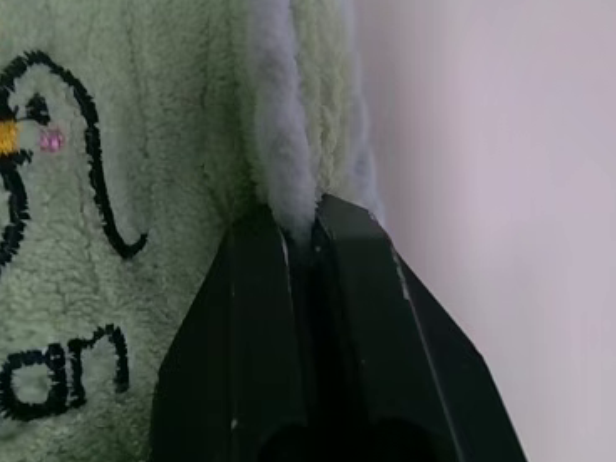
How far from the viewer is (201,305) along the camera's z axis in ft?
0.232

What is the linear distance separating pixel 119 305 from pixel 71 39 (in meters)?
0.038

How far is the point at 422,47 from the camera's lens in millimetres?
144

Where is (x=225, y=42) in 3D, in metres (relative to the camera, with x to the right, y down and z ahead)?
(-0.012, -0.028, 0.095)

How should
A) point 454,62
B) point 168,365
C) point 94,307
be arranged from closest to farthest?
point 168,365, point 94,307, point 454,62

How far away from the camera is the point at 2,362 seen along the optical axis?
8.3 centimetres

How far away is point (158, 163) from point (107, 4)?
0.024 metres

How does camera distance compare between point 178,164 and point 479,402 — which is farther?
point 178,164

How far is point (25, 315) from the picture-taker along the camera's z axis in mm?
84

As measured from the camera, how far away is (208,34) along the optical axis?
0.311 ft

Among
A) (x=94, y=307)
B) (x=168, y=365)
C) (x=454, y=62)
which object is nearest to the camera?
(x=168, y=365)

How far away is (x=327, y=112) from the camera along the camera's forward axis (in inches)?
3.88

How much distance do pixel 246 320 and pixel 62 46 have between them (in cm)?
5.0

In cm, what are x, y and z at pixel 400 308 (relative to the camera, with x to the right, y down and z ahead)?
(0.9, 0.8, 7.0)

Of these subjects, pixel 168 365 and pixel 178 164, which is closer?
pixel 168 365

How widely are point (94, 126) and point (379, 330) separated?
0.050 meters

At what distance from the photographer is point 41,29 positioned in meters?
0.087

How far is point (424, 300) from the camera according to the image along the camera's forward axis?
0.074m

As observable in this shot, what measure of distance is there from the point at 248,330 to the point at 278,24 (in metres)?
0.049

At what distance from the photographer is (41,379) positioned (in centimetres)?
8.4

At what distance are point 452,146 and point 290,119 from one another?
70 millimetres

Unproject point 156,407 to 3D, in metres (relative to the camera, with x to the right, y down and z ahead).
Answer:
(-0.014, 0.017, 0.062)

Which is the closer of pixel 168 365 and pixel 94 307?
pixel 168 365
